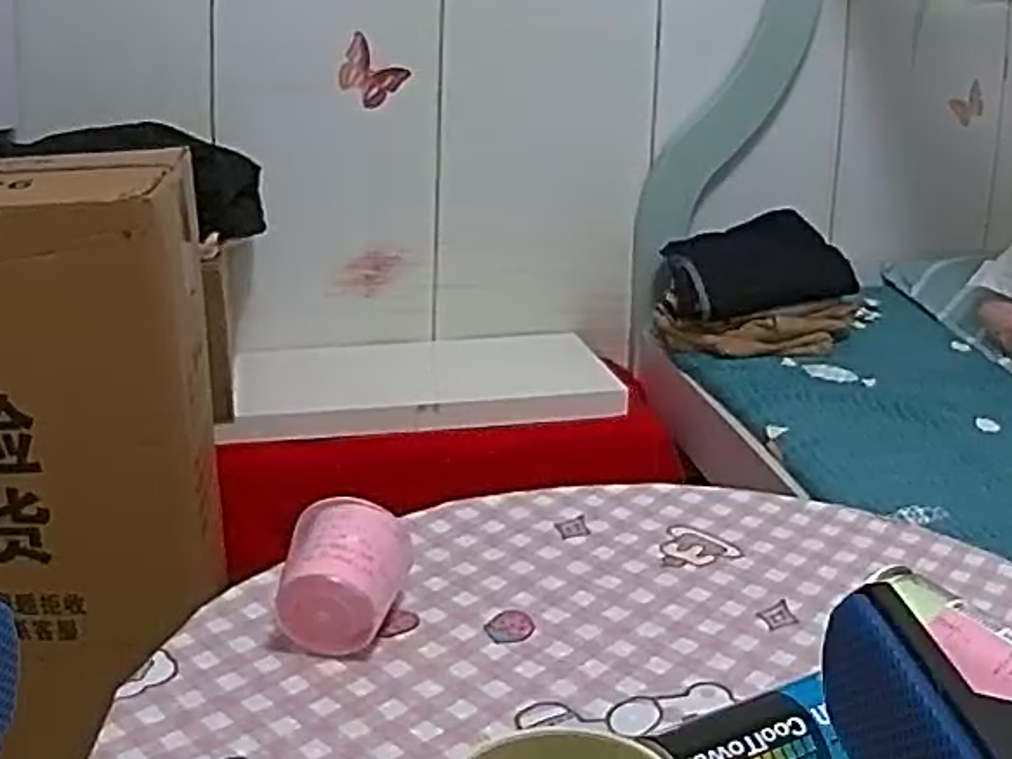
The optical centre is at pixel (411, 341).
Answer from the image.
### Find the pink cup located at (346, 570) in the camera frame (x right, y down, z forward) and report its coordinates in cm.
(-3.9, 14.0, 53.6)

